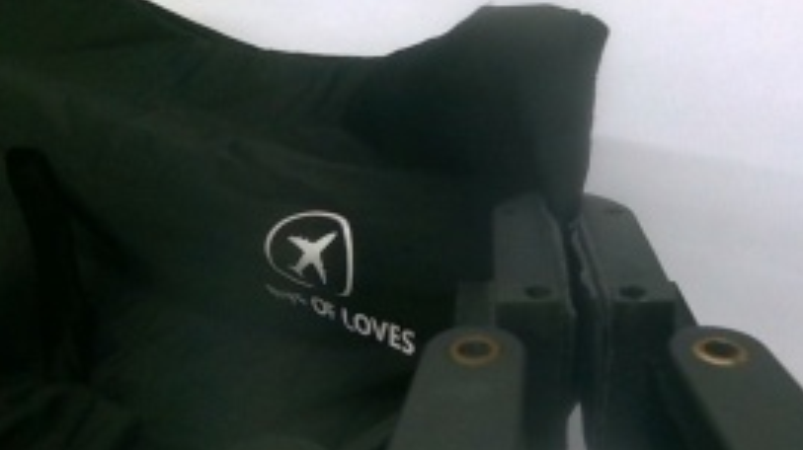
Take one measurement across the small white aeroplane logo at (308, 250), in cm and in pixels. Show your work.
Real size ≈ 1.8 cm
Edges: (308, 214), (308, 285)
Size in pixels = 285 - 214 = 71 px
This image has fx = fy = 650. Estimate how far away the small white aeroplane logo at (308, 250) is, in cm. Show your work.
Depth = focal length · real size / size in pixels = 650 · 1.8 / 71 = 16.5 cm
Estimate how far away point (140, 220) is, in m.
0.180
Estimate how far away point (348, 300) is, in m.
0.150
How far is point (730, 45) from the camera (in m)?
0.249
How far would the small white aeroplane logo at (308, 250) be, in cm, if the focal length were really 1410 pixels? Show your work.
Depth = focal length · real size / size in pixels = 1410 · 1.8 / 71 = 35.7 cm
